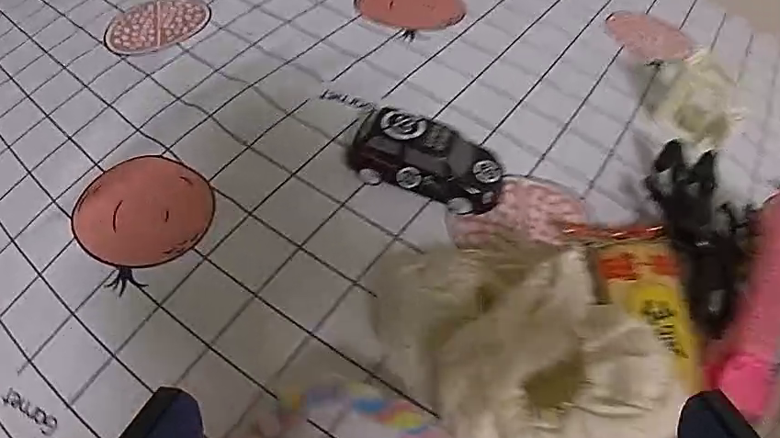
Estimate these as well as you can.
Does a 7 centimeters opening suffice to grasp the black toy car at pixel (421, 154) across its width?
yep
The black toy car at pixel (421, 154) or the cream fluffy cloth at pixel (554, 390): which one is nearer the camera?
Of the cream fluffy cloth at pixel (554, 390) and the black toy car at pixel (421, 154), the one nearer the lens is the cream fluffy cloth.
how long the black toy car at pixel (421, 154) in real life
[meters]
The longest side of the black toy car at pixel (421, 154) is approximately 0.070 meters.
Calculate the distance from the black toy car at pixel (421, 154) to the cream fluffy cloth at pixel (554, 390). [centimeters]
The Euclidean distance from the black toy car at pixel (421, 154) to the cream fluffy cloth at pixel (554, 390) measures 11.9 centimeters.
